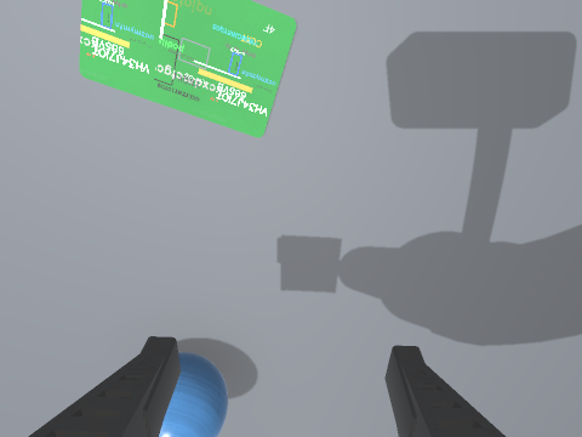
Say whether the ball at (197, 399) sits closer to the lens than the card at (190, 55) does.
Nope

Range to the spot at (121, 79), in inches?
6.3 inches

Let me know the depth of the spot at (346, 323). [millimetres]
229 millimetres

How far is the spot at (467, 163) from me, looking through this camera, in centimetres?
17.3 centimetres

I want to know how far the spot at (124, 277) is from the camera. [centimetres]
21.6 centimetres

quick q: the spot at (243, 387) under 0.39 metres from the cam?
Yep

